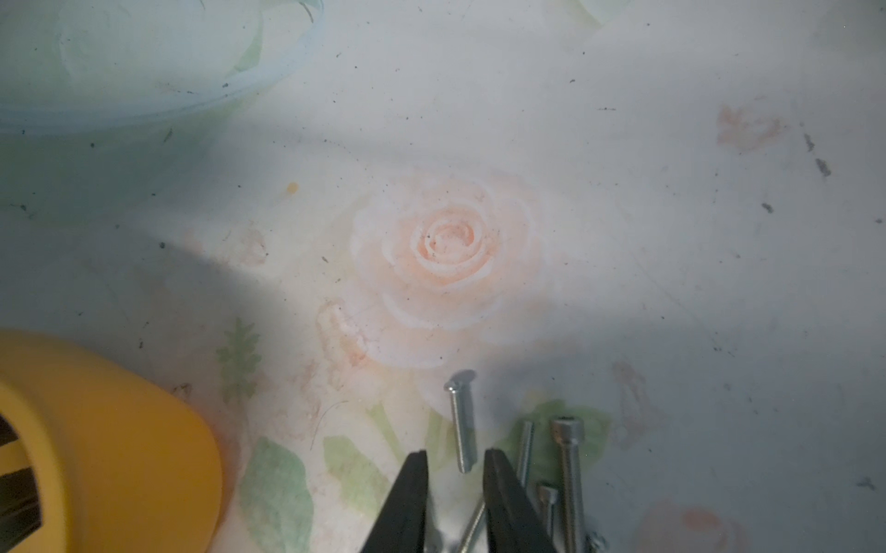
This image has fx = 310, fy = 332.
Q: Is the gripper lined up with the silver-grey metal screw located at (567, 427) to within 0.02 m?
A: no
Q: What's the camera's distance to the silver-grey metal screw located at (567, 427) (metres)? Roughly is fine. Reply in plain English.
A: Depth: 0.12 m.
